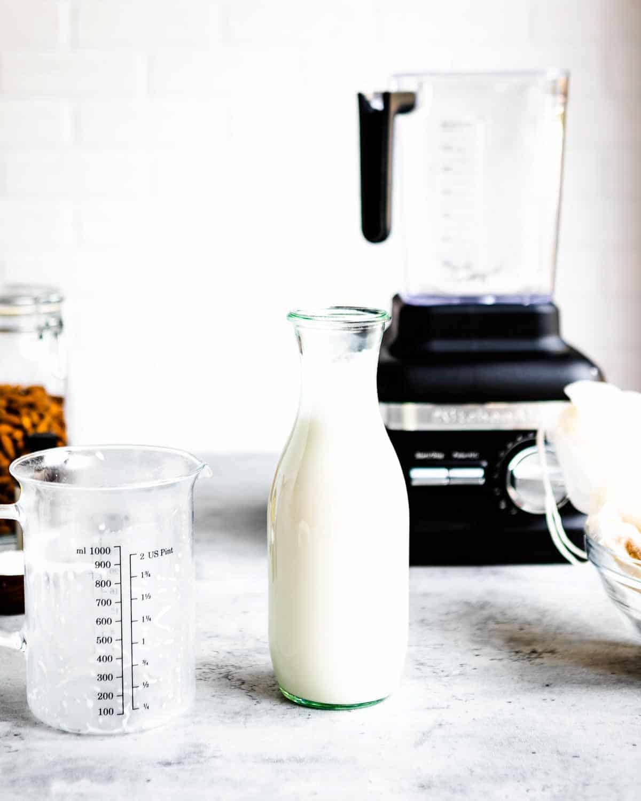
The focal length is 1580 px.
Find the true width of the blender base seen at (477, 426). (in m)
0.2
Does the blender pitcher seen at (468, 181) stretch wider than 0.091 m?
Yes.
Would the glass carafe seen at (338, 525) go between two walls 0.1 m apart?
Yes.
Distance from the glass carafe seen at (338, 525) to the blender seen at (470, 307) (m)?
0.4
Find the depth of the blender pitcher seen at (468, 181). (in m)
1.3
